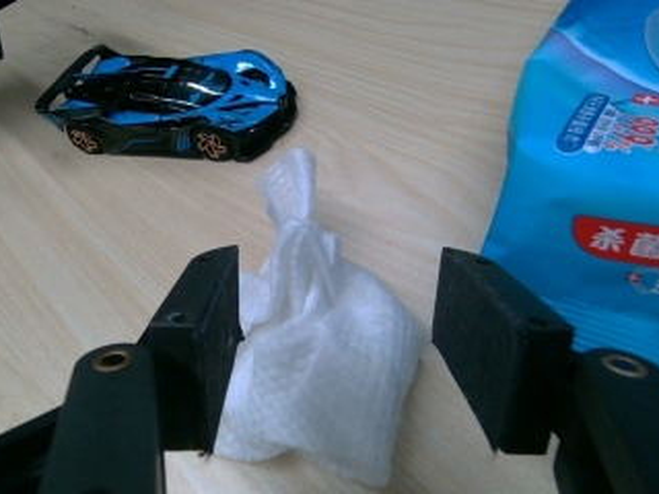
Is the surface at x=244, y=457 more in the foreground than the crumpled white wipe at x=311, y=379? Yes or no?
No.
please estimate depth for the surface at x=441, y=396
In m, please. Just the number.
0.143
What's the distance from my viewpoint to the surface at x=454, y=422? In m, please. Just the number.
0.138
